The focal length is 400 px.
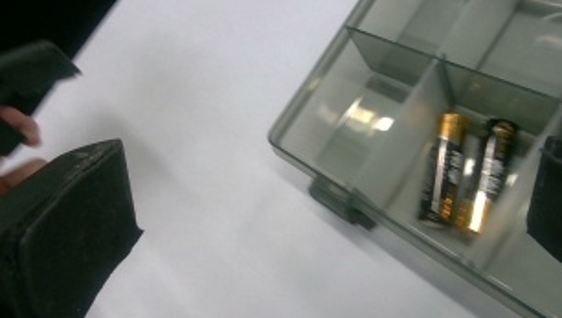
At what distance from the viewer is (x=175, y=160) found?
26.5cm

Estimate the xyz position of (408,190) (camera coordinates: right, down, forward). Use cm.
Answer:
(5.7, 1.4, 17.6)

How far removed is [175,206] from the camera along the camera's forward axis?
249 mm

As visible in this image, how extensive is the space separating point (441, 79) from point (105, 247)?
0.135 meters

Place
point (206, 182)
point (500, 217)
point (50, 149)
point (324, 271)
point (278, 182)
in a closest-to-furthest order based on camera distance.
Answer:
1. point (500, 217)
2. point (324, 271)
3. point (278, 182)
4. point (206, 182)
5. point (50, 149)

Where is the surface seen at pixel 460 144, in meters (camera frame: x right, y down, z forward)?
(0.076, -0.006, 0.165)

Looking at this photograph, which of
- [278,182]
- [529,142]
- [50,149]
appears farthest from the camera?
[50,149]

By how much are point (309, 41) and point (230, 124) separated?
70mm

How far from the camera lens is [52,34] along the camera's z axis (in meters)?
0.431

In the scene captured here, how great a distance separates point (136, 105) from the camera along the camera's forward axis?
31.0 cm

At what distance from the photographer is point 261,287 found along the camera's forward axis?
0.199 meters

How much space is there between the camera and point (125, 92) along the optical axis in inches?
12.78

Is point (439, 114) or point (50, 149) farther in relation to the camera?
point (50, 149)

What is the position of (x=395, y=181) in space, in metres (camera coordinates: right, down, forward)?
(0.050, 0.010, 0.172)

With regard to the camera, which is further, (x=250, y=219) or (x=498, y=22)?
(x=250, y=219)

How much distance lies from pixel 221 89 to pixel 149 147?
6.7cm

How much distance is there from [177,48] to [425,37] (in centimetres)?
19.0

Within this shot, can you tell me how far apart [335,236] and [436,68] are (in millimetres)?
88

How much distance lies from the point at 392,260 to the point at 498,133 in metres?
0.069

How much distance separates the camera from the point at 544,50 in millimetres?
169

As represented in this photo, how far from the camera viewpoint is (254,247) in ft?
0.688

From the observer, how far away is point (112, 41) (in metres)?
0.367

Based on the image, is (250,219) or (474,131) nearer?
(474,131)
